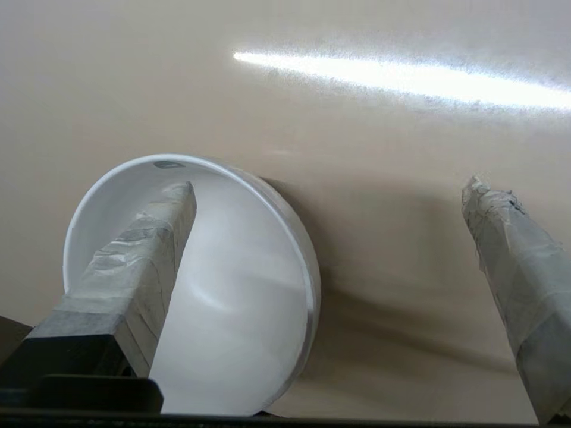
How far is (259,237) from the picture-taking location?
20.7 cm

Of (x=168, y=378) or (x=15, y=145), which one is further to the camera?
(x=15, y=145)

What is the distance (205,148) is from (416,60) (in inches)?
4.54

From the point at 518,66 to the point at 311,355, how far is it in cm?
17.4

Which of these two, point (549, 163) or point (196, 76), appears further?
point (196, 76)

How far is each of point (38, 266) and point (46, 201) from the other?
45 mm

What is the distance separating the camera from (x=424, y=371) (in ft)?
0.636

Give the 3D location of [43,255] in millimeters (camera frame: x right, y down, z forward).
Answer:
(-159, 28, 257)

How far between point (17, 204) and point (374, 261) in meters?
0.232

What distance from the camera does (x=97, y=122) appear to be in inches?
8.97

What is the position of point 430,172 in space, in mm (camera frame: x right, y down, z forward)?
(69, -20, 178)

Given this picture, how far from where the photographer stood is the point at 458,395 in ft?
0.624

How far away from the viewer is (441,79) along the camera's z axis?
6.73 inches

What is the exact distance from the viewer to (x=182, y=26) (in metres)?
0.203

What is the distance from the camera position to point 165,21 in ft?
0.675

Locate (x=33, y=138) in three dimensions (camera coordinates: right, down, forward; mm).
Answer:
(-157, -47, 244)

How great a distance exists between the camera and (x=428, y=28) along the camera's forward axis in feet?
0.554

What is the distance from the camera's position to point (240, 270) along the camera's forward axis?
214 millimetres

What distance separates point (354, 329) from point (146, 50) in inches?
7.41

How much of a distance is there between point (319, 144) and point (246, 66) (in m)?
0.055

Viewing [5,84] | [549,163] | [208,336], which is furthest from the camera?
[5,84]

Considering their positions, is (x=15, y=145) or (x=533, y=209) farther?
(x=15, y=145)

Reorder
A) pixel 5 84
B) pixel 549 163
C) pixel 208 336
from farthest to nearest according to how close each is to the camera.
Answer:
pixel 5 84 > pixel 208 336 > pixel 549 163
